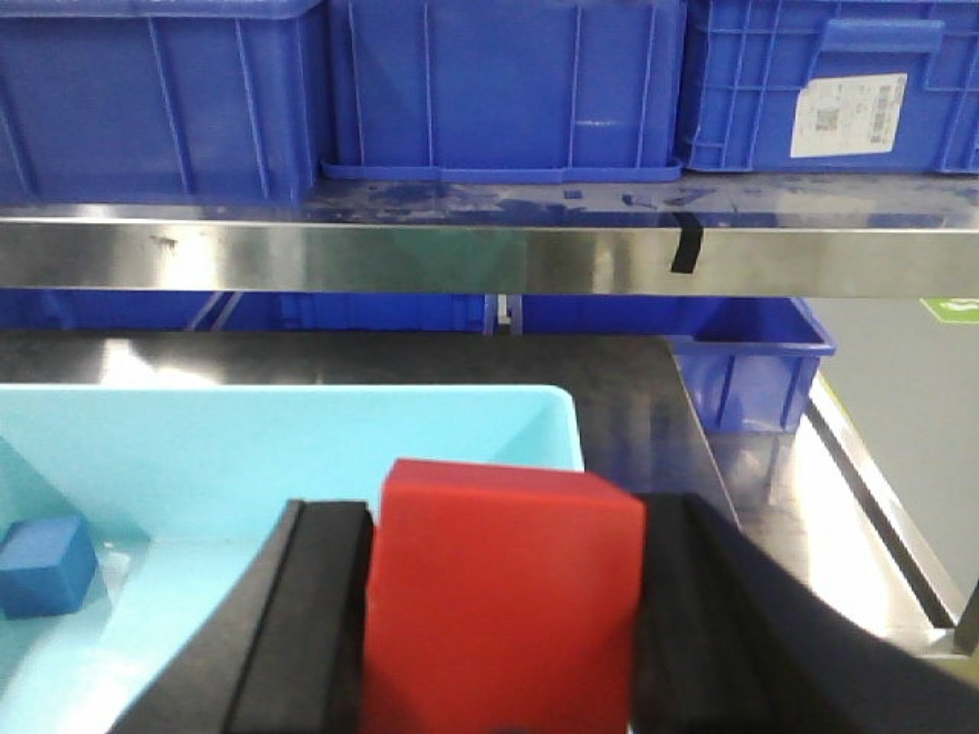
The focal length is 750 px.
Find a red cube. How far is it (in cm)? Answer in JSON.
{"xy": [502, 591], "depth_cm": 9.2}
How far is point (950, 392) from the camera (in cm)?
201.5
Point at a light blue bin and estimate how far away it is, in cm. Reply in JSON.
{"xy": [306, 421], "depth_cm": 39.7}
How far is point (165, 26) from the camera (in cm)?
58.2
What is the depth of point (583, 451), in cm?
51.1
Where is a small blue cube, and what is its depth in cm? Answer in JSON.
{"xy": [45, 561], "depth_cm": 36.8}
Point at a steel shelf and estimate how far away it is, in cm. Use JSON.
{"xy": [490, 253], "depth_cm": 59.4}
